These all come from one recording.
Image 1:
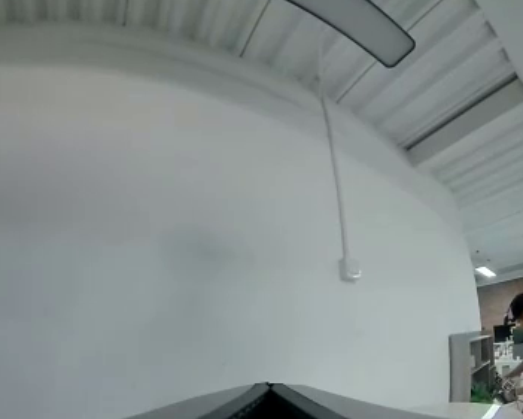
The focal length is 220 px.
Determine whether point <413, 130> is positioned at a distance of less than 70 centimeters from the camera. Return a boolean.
false
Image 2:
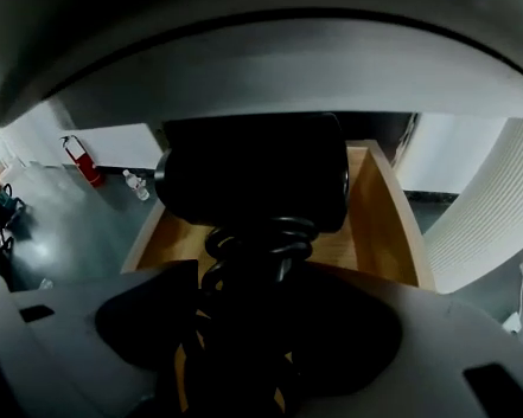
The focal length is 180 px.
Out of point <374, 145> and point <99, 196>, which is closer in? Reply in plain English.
Looks like point <374, 145>.
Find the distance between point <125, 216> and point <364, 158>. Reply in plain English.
It's about 129.2 centimeters.
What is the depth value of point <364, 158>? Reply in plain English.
It's 17.1 centimeters away.
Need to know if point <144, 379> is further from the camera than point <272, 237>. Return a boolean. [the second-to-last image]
false
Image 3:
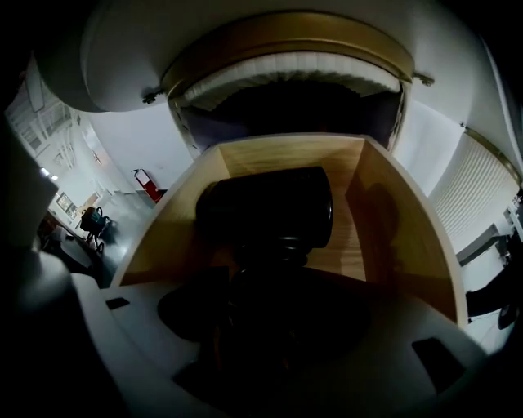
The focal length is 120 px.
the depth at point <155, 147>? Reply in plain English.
I'd say 73.8 centimeters.
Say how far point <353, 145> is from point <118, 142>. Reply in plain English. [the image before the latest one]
About 120.1 centimeters, straight-line.
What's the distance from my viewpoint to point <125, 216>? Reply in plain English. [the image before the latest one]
Depth: 99.2 centimeters.
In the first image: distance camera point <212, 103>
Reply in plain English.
101.5 centimeters, roughly.
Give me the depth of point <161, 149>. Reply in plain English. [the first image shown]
Maybe 79.0 centimeters.
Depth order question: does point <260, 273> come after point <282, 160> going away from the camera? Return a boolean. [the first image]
false
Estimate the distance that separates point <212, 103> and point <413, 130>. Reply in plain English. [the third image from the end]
About 155.3 centimeters apart.
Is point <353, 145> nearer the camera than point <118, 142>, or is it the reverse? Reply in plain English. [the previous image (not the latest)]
Point <353, 145>.
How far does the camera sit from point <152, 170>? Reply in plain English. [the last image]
About 94.3 centimeters.
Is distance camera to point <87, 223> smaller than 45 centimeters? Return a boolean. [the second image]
false
